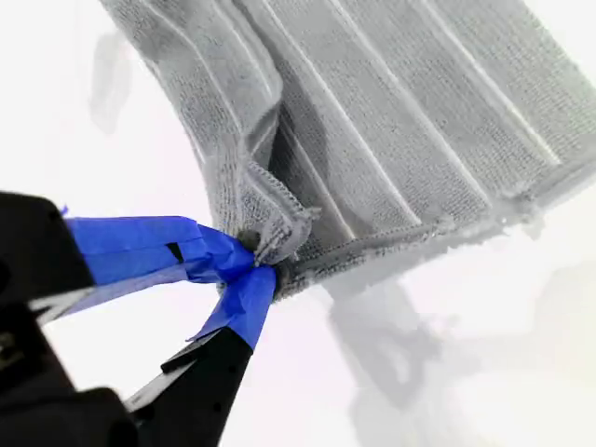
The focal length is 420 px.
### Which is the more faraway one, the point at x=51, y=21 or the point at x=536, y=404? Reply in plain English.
The point at x=51, y=21 is more distant.

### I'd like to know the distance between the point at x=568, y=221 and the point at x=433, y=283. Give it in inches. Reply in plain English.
Straight line: 2.2 inches.

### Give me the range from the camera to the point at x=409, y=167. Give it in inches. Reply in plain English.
About 6.3 inches.

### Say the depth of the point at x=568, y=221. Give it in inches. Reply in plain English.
Somewhere near 6.0 inches.

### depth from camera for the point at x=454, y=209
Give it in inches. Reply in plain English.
6.1 inches or so.

